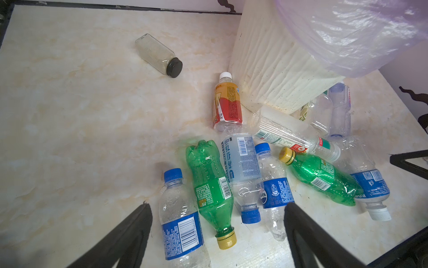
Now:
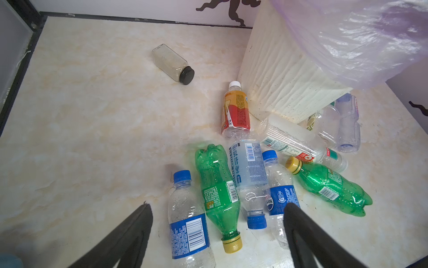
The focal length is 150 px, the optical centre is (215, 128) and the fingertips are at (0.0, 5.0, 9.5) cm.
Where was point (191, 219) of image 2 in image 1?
[183, 219]
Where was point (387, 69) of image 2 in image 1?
[381, 55]
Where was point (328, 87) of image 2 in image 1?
[321, 76]
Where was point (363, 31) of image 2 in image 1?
[358, 14]
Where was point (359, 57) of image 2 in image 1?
[353, 43]
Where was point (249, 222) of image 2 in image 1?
[243, 217]
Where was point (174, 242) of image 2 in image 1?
[166, 243]
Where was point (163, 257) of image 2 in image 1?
[157, 257]
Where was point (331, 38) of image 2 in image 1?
[324, 24]
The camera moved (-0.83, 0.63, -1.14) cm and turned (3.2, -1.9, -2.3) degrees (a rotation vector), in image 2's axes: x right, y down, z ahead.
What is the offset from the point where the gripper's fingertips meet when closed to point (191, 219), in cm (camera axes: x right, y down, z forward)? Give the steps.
In image 1: (183, 219)
Lens distortion: small
Corrected for the turn = (183, 219) rotated by (-3.2, 1.9, 2.3) degrees = (183, 229)
Disparity in y = 229 - 219 = 10 px
Pixels from centre = 229 - 128 = 101 px
Depth = (focal length * move down - pixels from centre * move ahead) / disparity = (150 * 0.63 - 101 * (-1.14)) / 10 = (94.5 - (-115.14)) / 10 = 209.64 / 10 = 21.0 cm
Right of the camera ≈ -3.5 cm
Down from the camera ≈ 11.9 cm
From the fingertips = (right, down, depth) - fingertips = (-3.5, 11.9, 21.0) - (0.0, 5.0, 9.5) = (-3.5, 6.9, 11.5) cm
Between the fingers? no
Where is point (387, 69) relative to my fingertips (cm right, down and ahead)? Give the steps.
In image 1: (381, 55)
Lens distortion: small
Corrected for the turn = (381, 55) rotated by (-3.2, 1.9, 2.3) degrees = (391, 69)
Disparity in x = 391 - 387 = 4 px, too small to triangulate
Estimated depth ≈ 18.5 cm
Right of the camera ≈ 21.3 cm
Down from the camera ≈ -6.9 cm
From the fingertips = (right, down, depth) - fingertips = (21.3, -6.9, 18.5) - (0.0, 5.0, 9.5) = (21.3, -11.9, 9.0) cm
Between the fingers? no
